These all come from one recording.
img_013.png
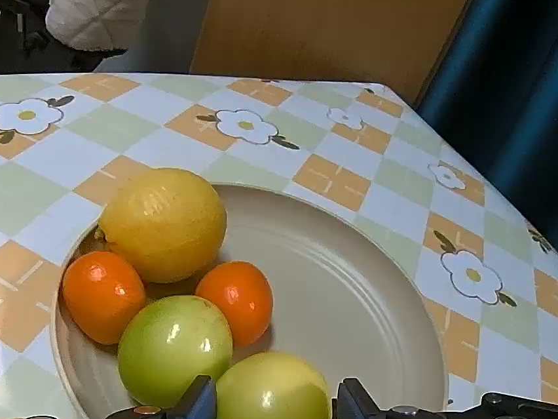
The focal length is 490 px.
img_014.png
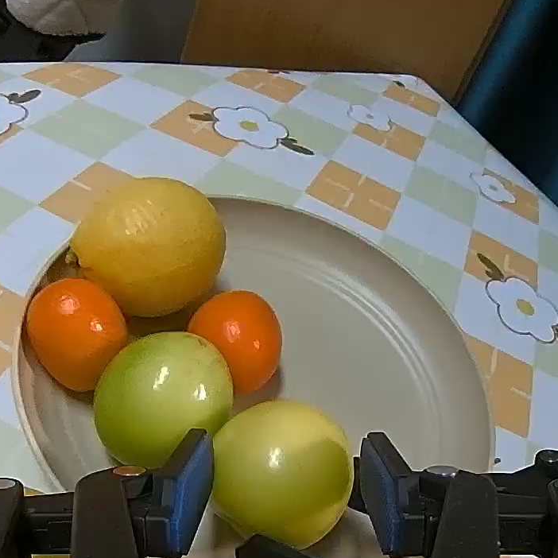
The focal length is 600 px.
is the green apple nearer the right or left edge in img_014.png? left
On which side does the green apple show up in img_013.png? left
